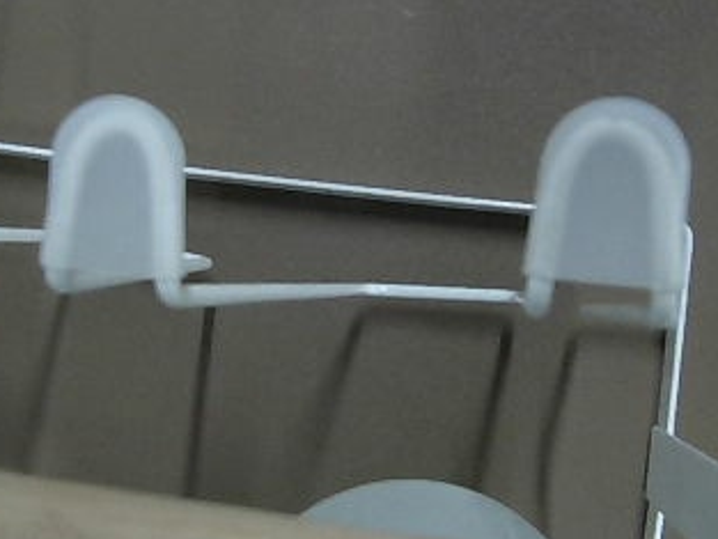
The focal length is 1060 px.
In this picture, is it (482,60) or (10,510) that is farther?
(482,60)

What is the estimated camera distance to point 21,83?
12.35 inches

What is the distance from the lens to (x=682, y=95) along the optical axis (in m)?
0.296

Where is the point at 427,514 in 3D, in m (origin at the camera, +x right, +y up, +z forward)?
(0.011, -0.039, 0.167)

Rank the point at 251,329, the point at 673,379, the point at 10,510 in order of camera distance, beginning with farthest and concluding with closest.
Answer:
the point at 251,329 > the point at 673,379 > the point at 10,510

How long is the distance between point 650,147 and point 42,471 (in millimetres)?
224

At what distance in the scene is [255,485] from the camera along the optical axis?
30.0 cm

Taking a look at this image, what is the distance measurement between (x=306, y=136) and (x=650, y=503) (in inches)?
5.47

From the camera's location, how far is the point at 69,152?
5.79 inches

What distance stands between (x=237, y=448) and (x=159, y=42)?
0.395ft

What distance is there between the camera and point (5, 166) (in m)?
0.311

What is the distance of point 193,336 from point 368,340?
5.0cm

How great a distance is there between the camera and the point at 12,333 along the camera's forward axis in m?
0.309

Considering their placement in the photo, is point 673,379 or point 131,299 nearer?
point 673,379

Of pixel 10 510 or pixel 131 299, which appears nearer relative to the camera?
pixel 10 510

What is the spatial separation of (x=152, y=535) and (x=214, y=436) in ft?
0.577

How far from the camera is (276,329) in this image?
30.2cm

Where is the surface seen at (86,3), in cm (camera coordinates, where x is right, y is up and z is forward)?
(-8.1, 7.9, 31.3)

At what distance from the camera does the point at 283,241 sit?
303mm

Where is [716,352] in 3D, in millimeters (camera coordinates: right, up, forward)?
(98, -23, 292)

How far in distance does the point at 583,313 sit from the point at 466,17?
0.295 feet

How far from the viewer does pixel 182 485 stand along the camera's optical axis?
0.302 metres

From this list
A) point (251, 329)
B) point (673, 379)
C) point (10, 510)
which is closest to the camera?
point (10, 510)
